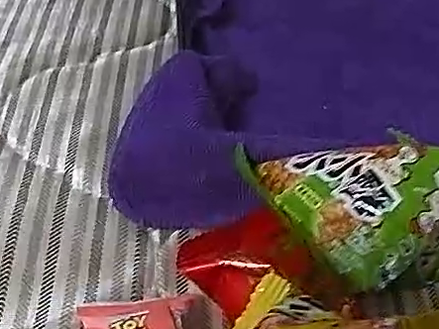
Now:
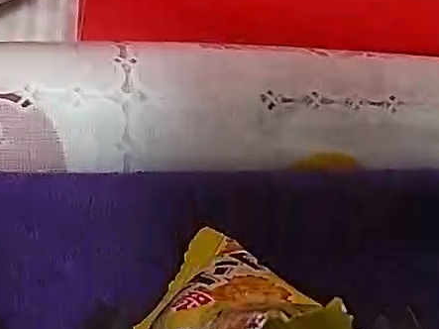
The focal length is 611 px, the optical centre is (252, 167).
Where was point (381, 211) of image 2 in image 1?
out of view
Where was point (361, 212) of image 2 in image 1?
out of view
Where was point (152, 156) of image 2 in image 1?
out of view
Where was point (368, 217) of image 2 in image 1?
out of view
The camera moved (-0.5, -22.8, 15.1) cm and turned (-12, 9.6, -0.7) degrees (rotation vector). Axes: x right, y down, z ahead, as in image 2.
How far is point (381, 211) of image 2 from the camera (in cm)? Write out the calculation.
Match in image 1: out of view, so can't triangulate
Estimated depth: about 18.7 cm
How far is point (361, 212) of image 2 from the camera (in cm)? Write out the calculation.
Match in image 1: out of view, so can't triangulate
Estimated depth: about 18.5 cm
